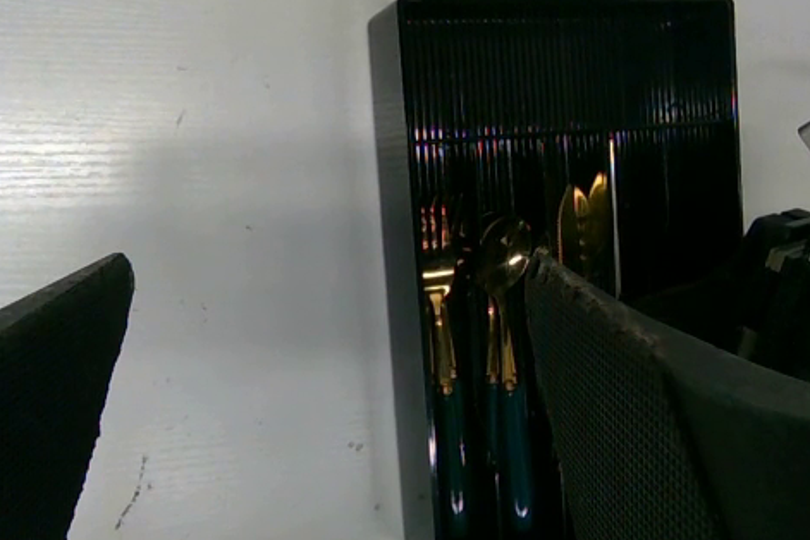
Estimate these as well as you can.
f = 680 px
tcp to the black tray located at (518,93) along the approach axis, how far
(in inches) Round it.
9 inches

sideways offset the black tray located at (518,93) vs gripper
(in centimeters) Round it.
right: 10 centimeters

